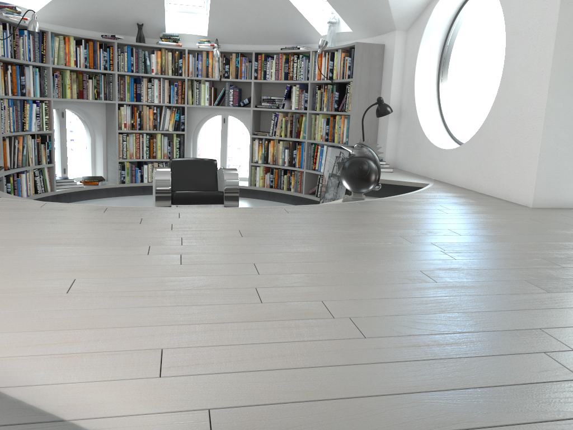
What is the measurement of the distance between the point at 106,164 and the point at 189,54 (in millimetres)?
1912

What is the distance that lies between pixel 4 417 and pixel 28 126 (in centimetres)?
531

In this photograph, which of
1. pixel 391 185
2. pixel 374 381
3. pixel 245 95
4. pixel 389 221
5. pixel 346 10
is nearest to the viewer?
pixel 374 381

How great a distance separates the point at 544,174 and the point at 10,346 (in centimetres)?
333

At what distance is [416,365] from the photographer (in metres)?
1.18

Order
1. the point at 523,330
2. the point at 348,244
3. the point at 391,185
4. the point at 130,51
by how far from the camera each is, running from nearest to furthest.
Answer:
the point at 523,330 → the point at 348,244 → the point at 391,185 → the point at 130,51

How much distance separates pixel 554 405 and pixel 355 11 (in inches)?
203

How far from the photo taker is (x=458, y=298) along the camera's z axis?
1.64 meters

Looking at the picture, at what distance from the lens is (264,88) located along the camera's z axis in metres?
7.13

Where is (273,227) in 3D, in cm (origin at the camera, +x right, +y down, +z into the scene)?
(-7, 14, 250)

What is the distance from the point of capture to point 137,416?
37.0 inches

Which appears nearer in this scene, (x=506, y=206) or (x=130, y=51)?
(x=506, y=206)

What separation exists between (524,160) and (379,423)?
3.05 meters

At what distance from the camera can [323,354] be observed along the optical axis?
122cm

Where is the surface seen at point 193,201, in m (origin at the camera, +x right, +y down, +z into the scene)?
(-0.91, 0.01, 4.88)

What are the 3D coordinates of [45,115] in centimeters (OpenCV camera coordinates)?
(-279, -99, 575)

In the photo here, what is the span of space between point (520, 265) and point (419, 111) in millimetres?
3300

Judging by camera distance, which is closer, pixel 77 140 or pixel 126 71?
pixel 126 71

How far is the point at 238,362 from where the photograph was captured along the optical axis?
45.5 inches

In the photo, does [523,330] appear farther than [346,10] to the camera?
No

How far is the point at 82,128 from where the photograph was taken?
2525 cm

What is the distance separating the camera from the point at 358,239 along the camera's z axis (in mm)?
2327

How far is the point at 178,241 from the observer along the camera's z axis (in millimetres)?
2160
